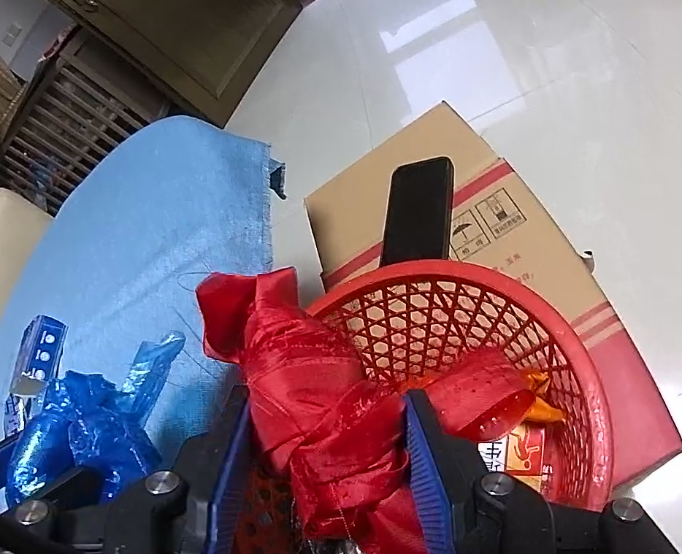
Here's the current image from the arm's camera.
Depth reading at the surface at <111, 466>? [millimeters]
139 mm
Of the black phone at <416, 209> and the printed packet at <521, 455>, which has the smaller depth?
The printed packet
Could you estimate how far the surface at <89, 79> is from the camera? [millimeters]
1733 mm
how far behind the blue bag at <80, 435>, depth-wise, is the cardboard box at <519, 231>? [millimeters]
247 mm
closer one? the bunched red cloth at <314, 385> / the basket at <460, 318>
The bunched red cloth
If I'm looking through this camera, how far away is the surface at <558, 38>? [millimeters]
1026 mm
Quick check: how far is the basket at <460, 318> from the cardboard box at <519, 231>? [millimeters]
149 mm
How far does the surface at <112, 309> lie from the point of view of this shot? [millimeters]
397 mm
